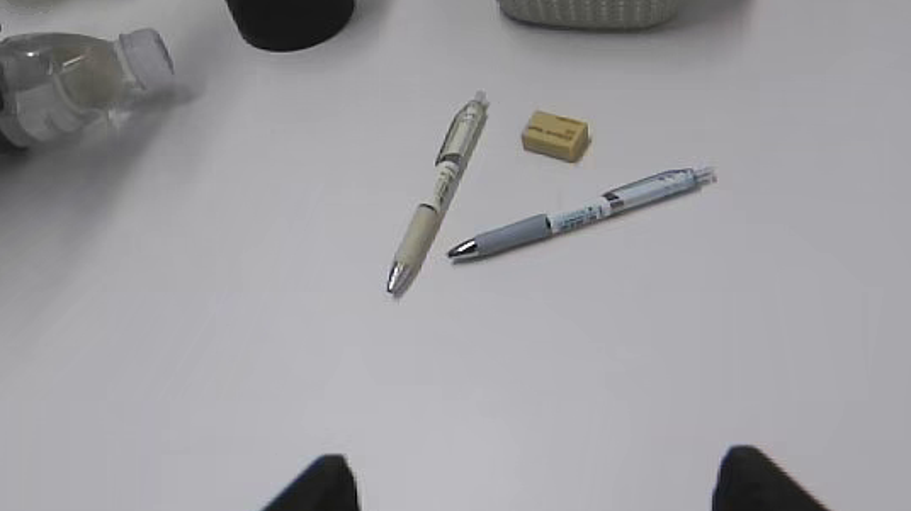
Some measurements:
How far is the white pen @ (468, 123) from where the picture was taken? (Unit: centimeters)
Approx. 46.6 cm
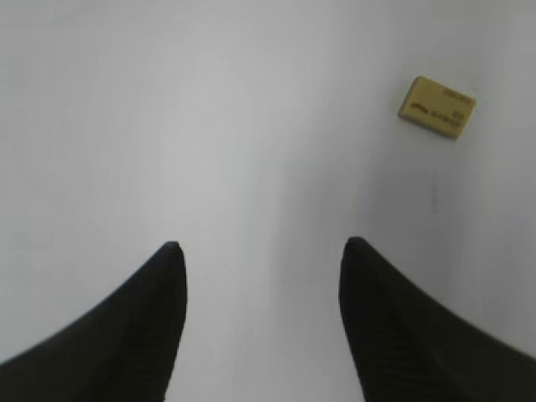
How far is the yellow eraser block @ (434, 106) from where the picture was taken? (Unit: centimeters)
Approx. 20.6 cm
